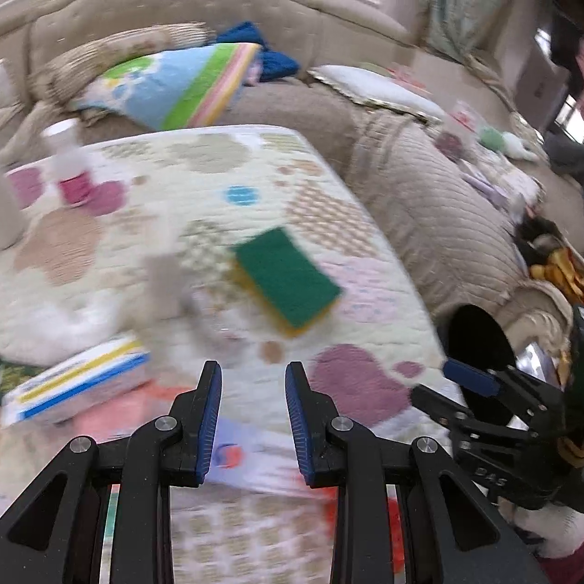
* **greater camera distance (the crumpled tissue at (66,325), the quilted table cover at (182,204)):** the quilted table cover
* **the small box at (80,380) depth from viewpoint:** 16.8 centimetres
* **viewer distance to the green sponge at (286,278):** 25.5 centimetres
